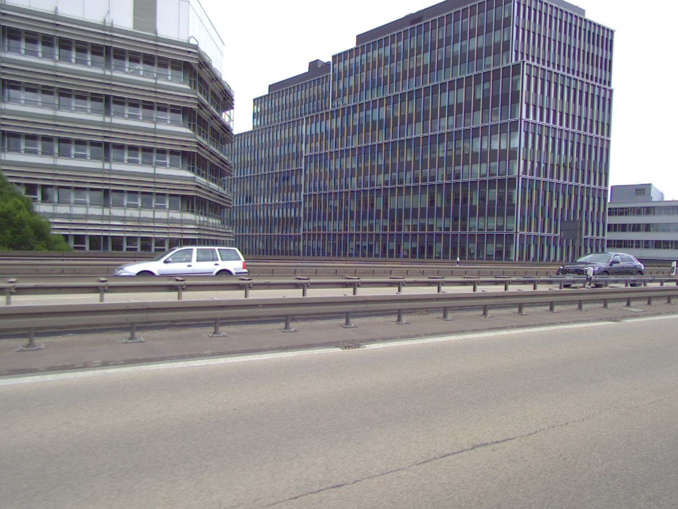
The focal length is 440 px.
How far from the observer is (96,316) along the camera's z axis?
6.14m

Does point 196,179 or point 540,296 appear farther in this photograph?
point 196,179

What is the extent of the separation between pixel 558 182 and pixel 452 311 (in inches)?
2862

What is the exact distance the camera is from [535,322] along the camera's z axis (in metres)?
10.3

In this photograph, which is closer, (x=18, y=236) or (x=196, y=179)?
(x=18, y=236)

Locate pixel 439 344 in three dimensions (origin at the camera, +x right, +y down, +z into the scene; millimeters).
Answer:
(1688, 1469, 7477)

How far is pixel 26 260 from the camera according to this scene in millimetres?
17458

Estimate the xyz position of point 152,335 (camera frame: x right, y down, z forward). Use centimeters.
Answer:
(-298, 125, 690)

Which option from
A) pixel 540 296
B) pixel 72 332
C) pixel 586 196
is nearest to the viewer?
pixel 72 332

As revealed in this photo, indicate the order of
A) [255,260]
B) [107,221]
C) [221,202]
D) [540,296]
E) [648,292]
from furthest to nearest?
[221,202], [107,221], [648,292], [255,260], [540,296]

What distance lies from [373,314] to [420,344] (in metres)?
2.30

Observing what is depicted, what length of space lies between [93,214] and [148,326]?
1508 inches

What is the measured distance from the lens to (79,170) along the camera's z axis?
3927cm

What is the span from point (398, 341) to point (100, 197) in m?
42.0

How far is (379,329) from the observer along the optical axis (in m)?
8.40

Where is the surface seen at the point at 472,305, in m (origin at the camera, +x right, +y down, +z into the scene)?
(3.46, 1.28, 11.50)

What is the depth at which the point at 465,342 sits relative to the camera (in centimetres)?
768

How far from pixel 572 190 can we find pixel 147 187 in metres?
68.1

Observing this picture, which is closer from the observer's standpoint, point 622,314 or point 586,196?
point 622,314

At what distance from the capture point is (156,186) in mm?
42586

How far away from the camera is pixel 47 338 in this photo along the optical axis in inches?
248

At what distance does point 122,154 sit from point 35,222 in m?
19.3

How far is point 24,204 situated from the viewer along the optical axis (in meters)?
25.1
